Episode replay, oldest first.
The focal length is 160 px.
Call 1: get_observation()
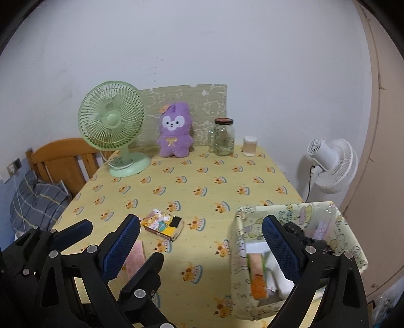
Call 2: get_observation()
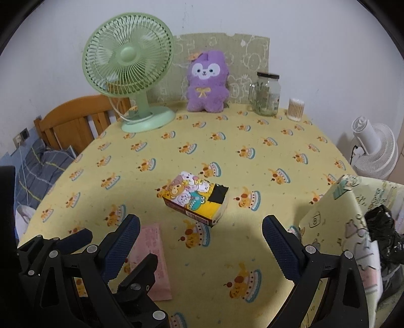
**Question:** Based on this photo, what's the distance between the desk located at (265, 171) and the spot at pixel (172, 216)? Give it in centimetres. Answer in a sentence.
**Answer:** As the crow flies, the desk located at (265, 171) to the spot at pixel (172, 216) is 16.7 cm.

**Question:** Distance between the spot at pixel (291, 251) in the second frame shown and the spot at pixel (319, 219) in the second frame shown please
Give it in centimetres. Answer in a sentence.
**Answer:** The distance of the spot at pixel (291, 251) in the second frame shown from the spot at pixel (319, 219) in the second frame shown is about 8.2 cm.

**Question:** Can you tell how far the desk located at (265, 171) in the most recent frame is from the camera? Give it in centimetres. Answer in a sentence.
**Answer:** The picture puts the desk located at (265, 171) in the most recent frame at a depth of 24.9 cm.

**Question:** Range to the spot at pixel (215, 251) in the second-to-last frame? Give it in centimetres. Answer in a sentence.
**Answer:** The depth of the spot at pixel (215, 251) in the second-to-last frame is 26.4 cm.

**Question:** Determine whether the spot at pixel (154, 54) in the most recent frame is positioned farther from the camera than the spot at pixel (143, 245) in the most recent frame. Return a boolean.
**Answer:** true

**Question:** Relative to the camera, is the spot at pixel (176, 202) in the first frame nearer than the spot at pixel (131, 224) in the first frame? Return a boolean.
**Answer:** false

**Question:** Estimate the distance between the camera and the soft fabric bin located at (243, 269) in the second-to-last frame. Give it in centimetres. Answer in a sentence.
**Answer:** The depth of the soft fabric bin located at (243, 269) in the second-to-last frame is 14.0 cm.

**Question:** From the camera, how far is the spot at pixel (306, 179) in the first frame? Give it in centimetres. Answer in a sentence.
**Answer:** The distance between the camera and the spot at pixel (306, 179) in the first frame comes out to 81.1 cm.

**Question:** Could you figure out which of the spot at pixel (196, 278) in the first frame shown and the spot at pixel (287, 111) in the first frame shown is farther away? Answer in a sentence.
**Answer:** Comparing the spot at pixel (287, 111) in the first frame shown and the spot at pixel (196, 278) in the first frame shown, the more distant object is the spot at pixel (287, 111) in the first frame shown.

